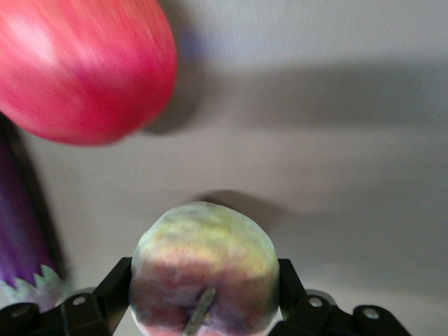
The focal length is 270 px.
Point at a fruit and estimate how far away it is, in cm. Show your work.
Position in the image: (203, 246)
Endpoints: (131, 268), (278, 268)
Apparent span = 278 - 131 = 147 px
True span ≈ 7.3 cm
Distance = focal length · true span / apparent span = 270 · 7.3 / 147 = 13.4 cm
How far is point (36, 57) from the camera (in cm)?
9.0
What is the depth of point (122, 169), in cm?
18.3
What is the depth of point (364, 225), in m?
0.162
